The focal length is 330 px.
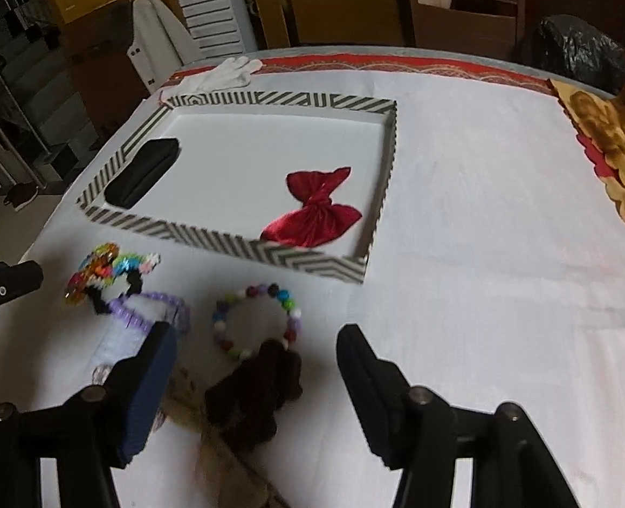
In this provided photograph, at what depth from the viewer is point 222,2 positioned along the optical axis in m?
0.85

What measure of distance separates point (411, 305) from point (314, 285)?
8.0 cm

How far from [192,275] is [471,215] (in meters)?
0.27

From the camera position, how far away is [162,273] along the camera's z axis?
0.937 feet

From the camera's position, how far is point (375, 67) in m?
0.48

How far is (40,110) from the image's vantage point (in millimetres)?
1668

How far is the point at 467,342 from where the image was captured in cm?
22.7

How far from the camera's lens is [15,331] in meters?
0.25

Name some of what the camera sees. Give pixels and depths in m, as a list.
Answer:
- dark brown scrunchie (260, 393): 0.199 m

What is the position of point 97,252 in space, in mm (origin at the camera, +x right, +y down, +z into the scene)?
(-229, -1, 302)

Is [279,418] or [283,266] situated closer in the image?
[279,418]

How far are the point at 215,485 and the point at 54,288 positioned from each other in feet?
0.92

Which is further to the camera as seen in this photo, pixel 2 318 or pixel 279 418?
pixel 2 318

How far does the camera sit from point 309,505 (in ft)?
0.56

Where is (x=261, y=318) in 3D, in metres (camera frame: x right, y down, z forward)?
(-0.039, 0.051, 0.253)

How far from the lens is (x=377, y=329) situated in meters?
0.24

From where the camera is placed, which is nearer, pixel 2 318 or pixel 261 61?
pixel 2 318

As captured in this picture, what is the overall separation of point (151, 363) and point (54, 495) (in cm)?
25.3
